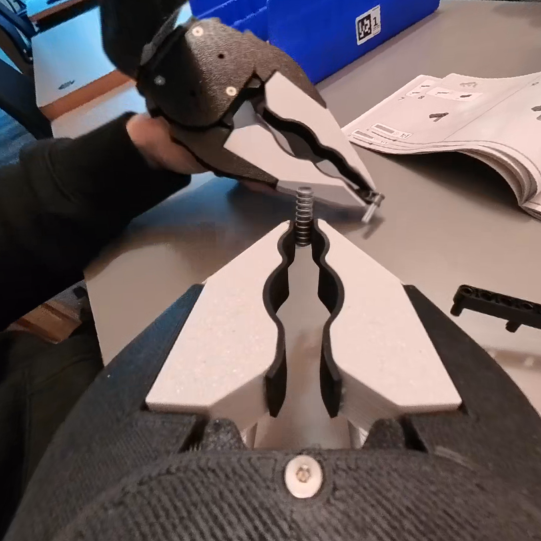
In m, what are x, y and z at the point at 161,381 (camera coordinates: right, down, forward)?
(-0.022, 0.023, 0.072)

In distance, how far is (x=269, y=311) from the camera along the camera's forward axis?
3.42 inches

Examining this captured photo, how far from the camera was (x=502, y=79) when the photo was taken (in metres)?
0.261

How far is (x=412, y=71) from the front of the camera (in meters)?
0.330

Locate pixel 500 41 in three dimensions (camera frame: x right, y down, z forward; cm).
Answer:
(25.2, -25.0, 31.0)

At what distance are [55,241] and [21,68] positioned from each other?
4.477 metres

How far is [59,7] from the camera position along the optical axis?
2202 mm

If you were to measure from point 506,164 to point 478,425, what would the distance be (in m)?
0.180

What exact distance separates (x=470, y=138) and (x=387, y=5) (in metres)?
0.288

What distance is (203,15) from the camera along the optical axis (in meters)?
0.445

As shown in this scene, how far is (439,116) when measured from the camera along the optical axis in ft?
0.854

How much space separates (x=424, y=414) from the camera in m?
0.061

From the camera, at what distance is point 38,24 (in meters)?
2.404

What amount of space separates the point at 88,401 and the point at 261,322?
0.038 meters

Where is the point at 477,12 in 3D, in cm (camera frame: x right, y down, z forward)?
(26.7, -33.2, 36.6)

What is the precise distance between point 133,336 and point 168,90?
163 millimetres

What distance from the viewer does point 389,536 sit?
4.4 cm

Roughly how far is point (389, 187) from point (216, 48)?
15.3cm
